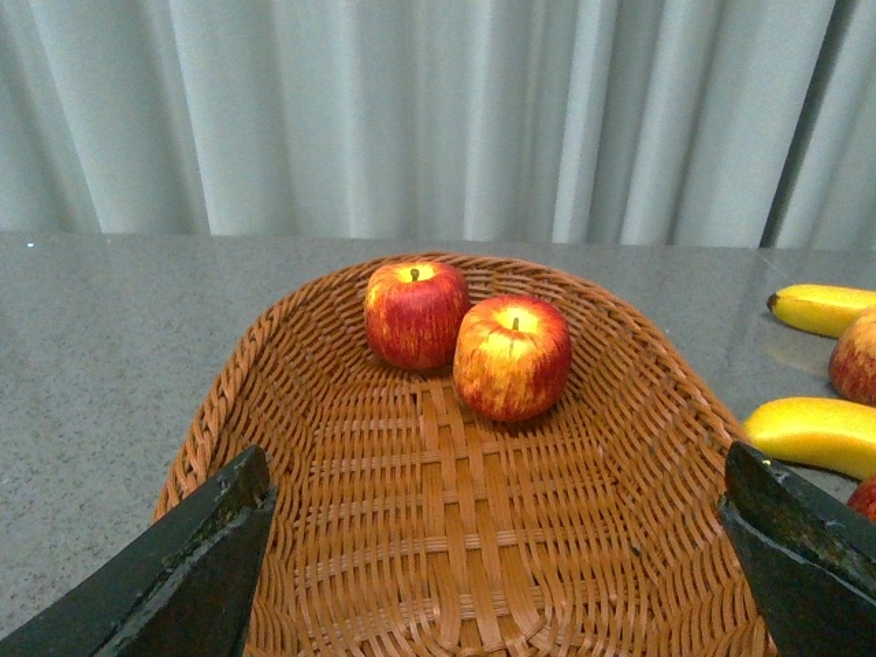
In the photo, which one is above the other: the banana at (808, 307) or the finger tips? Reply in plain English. In the photo, the banana at (808, 307) is above the finger tips.
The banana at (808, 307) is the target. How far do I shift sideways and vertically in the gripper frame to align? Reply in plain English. Shift 291 mm right and 133 mm down.
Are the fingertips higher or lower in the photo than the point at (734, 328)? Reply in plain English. The fingertips are lower in the photo.
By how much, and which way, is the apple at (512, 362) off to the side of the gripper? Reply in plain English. Looks like 29 mm right.
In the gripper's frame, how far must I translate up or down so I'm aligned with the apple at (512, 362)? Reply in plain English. The gripper should go 87 mm down.
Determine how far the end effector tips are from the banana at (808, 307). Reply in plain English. About 448 mm straight-line.
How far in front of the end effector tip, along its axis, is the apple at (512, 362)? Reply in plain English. 161 mm in the pointing direction.
